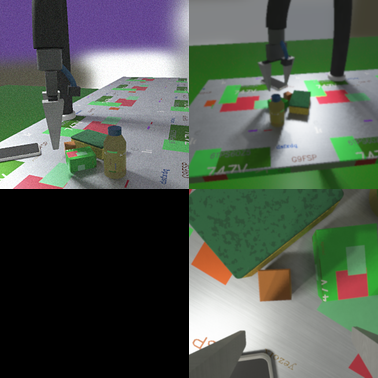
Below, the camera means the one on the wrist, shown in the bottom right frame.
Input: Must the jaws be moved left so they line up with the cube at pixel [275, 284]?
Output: Yep
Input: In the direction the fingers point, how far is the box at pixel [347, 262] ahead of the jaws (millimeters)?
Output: 15 millimeters
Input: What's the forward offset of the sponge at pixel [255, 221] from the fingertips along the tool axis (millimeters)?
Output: 8 millimeters
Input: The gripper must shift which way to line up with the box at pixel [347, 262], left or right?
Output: Right
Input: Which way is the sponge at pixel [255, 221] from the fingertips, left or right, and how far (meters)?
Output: 0.035 meters to the left
